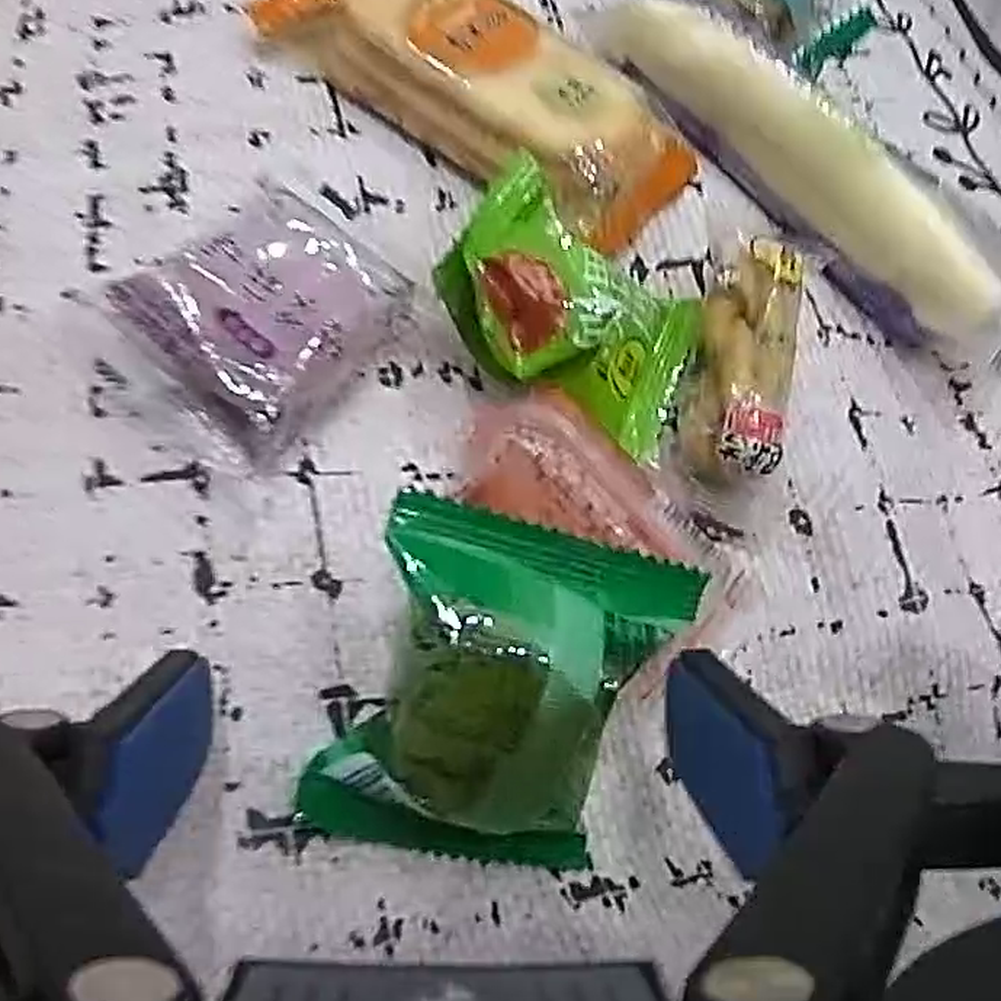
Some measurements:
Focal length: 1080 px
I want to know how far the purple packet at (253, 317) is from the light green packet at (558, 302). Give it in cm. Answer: 5.7 cm.
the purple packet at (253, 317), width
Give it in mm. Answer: 43 mm.
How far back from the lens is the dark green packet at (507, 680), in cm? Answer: 14.9 cm.
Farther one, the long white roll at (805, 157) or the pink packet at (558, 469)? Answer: The long white roll.
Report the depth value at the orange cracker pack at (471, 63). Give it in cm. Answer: 23.2 cm.
